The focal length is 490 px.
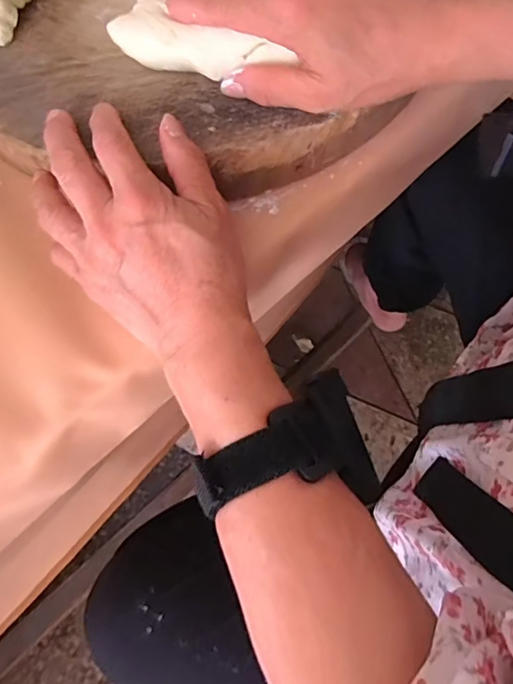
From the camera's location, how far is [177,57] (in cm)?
26.0

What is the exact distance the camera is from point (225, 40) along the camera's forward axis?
0.251 meters

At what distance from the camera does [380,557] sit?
0.694 feet

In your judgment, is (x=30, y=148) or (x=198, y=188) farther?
(x=30, y=148)

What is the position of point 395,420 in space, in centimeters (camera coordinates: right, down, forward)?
(26.6, 14.0, 93.8)

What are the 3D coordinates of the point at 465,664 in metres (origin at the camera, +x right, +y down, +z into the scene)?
(0.071, 0.106, 0.175)

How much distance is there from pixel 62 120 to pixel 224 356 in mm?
154

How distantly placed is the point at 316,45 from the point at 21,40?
192 millimetres

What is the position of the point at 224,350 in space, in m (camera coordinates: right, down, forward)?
(-0.014, 0.002, 0.233)

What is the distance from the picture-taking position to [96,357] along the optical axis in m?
0.277

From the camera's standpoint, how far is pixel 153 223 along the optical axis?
0.761ft

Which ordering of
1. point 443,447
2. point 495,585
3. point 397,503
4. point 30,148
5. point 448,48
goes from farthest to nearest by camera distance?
point 397,503 > point 443,447 > point 30,148 > point 495,585 > point 448,48

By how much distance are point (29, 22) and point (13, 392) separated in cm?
22.7

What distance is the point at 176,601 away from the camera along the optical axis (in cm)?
38.8

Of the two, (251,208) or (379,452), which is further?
(379,452)

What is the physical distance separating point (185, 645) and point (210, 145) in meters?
0.337

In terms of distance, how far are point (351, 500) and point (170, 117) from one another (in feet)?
0.680

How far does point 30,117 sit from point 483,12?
245 mm

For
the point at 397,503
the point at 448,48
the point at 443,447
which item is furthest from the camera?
the point at 397,503

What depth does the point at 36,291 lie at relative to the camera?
0.924 feet

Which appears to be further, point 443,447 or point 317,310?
point 317,310

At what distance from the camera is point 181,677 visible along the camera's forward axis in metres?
0.377

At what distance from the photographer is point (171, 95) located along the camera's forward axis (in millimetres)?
272
